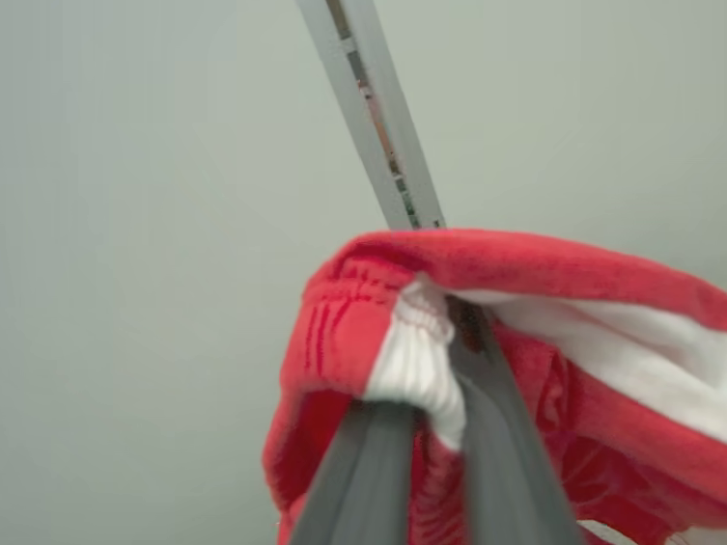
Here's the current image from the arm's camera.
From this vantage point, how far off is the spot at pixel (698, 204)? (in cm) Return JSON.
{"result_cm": 78.3}
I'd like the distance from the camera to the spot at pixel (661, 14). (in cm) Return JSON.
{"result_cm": 64.2}
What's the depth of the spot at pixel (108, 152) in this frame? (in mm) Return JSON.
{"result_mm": 525}
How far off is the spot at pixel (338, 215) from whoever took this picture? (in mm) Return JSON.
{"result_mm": 614}
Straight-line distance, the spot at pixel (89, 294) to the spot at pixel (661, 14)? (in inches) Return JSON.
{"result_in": 34.0}
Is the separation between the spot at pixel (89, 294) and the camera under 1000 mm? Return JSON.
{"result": true}
